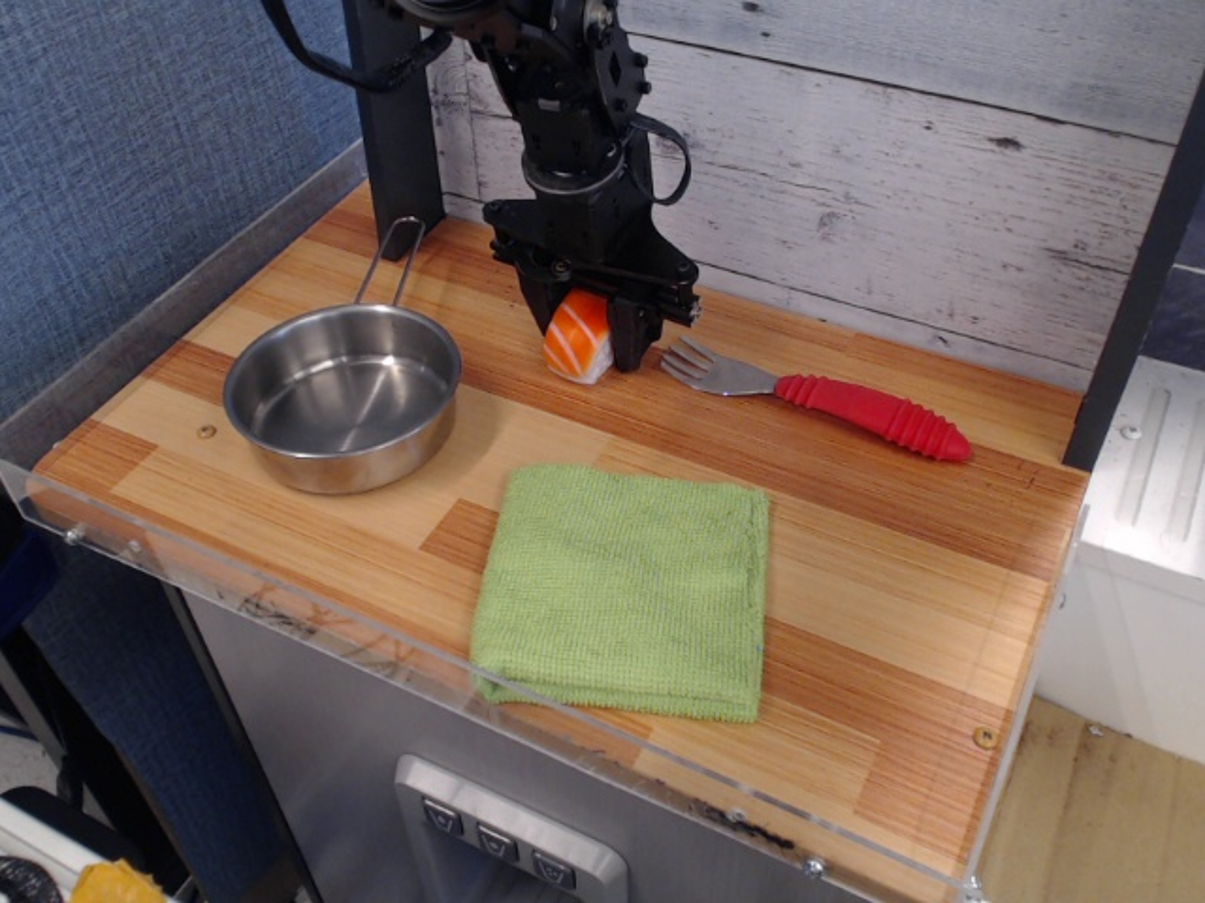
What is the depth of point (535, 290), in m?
0.50
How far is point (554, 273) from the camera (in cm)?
50.2
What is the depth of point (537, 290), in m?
0.50
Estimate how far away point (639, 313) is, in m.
0.48
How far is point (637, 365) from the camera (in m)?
0.51
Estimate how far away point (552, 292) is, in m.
0.51
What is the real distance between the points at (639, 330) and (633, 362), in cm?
2.5
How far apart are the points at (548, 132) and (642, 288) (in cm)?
8.2
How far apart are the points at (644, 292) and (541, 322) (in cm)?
6.4
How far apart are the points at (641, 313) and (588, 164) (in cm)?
7.4
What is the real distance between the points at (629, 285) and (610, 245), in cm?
1.9
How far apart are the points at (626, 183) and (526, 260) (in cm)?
6.0
